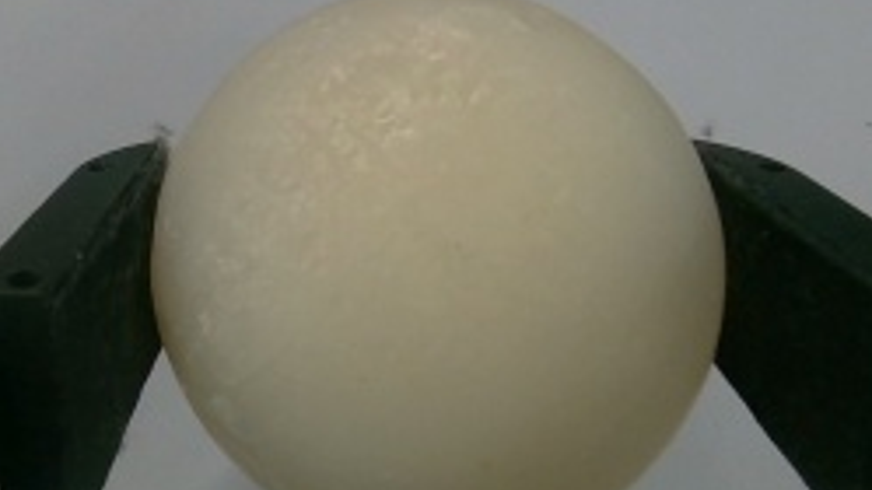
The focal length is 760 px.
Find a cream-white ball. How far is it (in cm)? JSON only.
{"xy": [439, 250], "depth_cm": 7.4}
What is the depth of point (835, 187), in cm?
19.6
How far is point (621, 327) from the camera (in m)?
0.075
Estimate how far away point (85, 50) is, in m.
0.225
